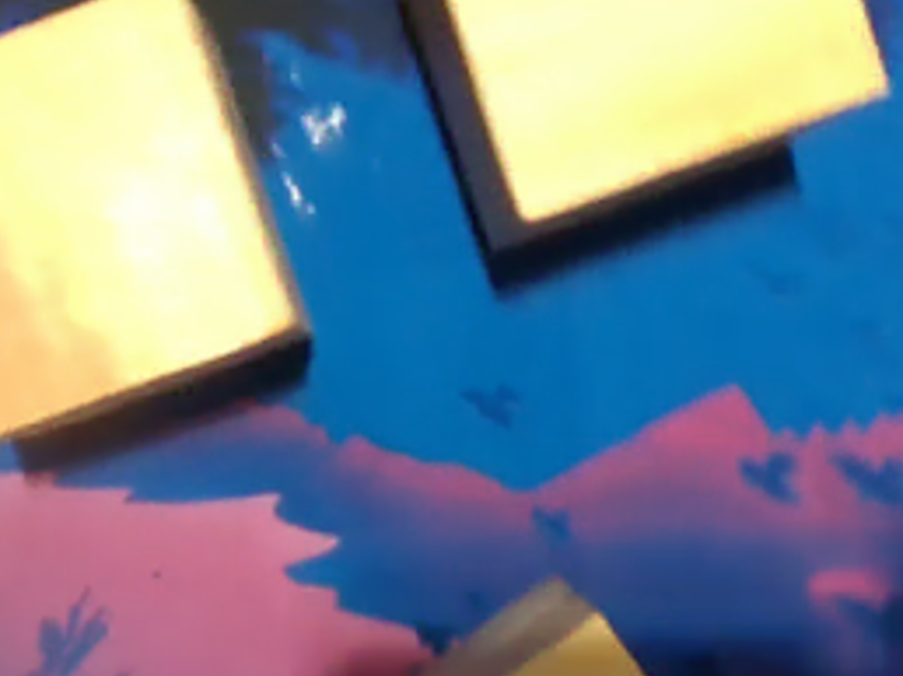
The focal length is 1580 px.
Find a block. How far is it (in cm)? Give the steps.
Location: (68, 197)
Endpoints: (9, 32), (143, 394)
Size in pixels = √((143 − 9)² + (394 − 32)²) = 386 px
Real size ≈ 6.1 cm
Depth = focal length × real size ÷ size in pixels = 1580 × 6.1 ÷ 386 = 25.0 cm
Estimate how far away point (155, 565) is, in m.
0.321
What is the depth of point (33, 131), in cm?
25.7
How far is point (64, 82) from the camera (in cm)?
25.5
